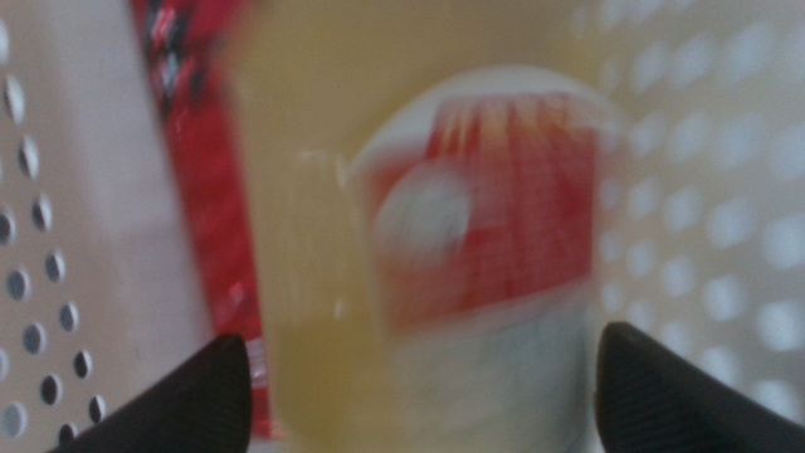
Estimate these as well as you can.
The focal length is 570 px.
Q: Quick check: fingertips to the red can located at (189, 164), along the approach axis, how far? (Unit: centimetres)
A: Around 9.0 cm forward.
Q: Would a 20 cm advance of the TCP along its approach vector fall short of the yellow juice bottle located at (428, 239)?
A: No
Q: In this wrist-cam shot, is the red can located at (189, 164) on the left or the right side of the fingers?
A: Left, I think.
